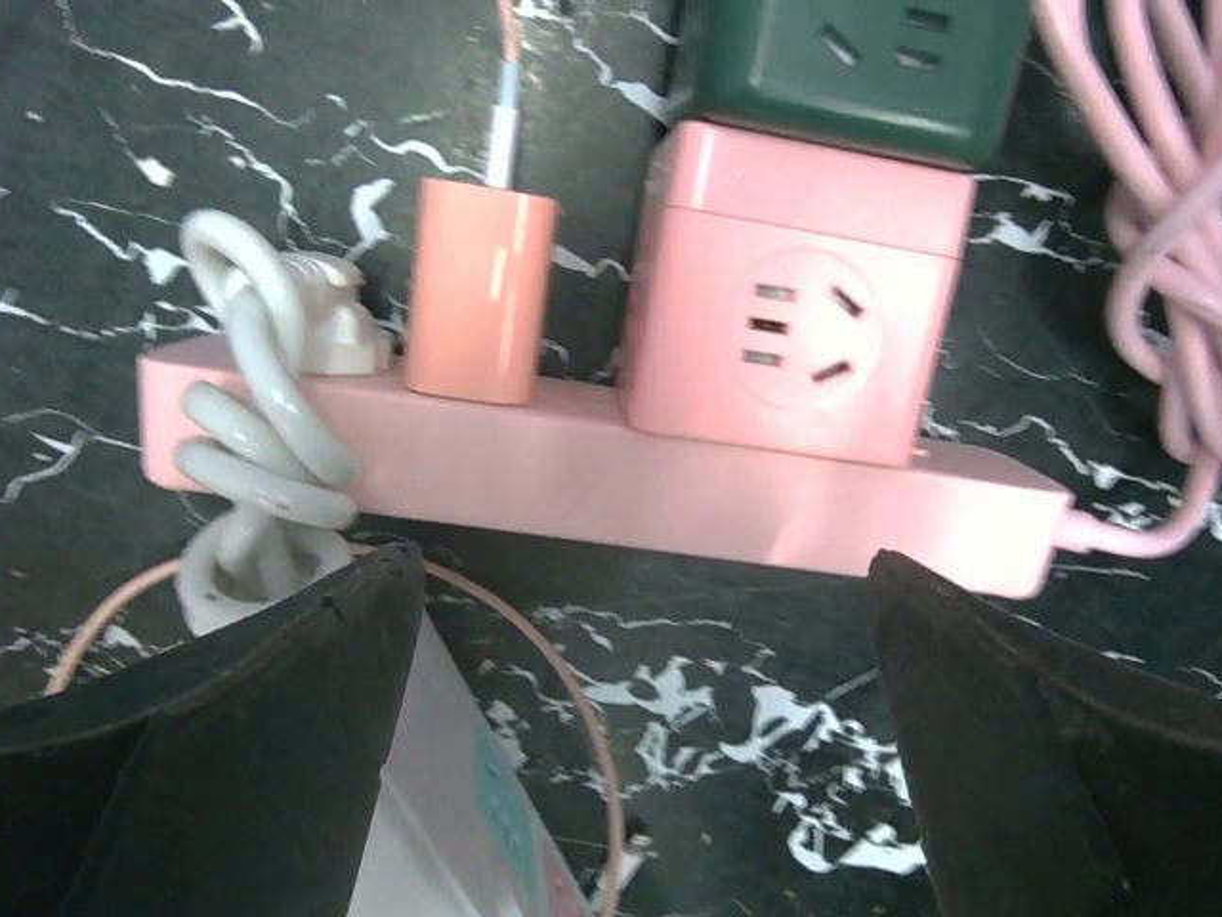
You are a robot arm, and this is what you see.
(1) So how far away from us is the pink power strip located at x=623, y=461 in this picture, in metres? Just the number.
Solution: 0.171
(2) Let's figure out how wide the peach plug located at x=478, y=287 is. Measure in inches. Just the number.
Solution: 1.0
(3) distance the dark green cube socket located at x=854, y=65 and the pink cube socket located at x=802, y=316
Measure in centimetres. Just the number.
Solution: 4.4
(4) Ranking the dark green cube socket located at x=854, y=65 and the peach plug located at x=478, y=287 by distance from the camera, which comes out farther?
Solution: peach plug
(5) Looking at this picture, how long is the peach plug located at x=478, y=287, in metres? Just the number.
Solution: 0.041
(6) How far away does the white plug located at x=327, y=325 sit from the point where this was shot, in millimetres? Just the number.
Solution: 165
